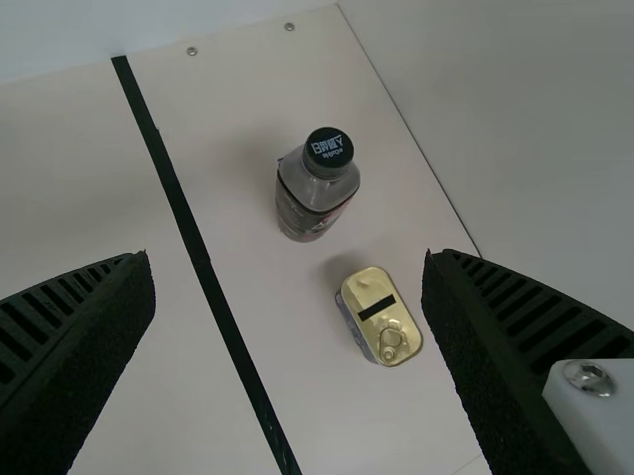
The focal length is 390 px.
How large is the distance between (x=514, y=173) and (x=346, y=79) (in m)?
0.257

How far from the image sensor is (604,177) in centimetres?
32.4

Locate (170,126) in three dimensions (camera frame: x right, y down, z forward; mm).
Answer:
(-177, -134, 473)

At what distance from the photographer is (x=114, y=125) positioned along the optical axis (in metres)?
0.462

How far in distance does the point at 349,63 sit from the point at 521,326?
1.745 ft

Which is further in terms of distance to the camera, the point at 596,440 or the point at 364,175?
the point at 364,175

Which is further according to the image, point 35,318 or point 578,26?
point 578,26

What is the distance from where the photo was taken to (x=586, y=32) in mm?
295

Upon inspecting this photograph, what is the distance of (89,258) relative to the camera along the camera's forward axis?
0.414 meters

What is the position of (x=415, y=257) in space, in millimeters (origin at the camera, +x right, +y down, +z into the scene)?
(119, 24, 475)

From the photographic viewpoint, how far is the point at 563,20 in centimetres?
30.6

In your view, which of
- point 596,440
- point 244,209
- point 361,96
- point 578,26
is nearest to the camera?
point 596,440

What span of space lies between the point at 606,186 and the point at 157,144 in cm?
45.8

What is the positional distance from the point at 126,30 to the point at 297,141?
241 millimetres

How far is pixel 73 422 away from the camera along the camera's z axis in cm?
7.5

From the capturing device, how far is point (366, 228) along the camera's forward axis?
0.476 metres

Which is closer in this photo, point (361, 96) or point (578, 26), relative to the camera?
point (578, 26)

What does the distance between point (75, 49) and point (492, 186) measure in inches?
19.98

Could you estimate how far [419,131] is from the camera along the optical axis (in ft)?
1.692

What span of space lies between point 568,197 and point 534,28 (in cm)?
15.2

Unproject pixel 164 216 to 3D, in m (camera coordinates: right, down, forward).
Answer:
(-0.171, -0.024, 0.440)

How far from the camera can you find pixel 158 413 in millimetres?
382

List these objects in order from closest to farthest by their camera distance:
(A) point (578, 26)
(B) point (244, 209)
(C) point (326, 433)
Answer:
(A) point (578, 26) → (C) point (326, 433) → (B) point (244, 209)
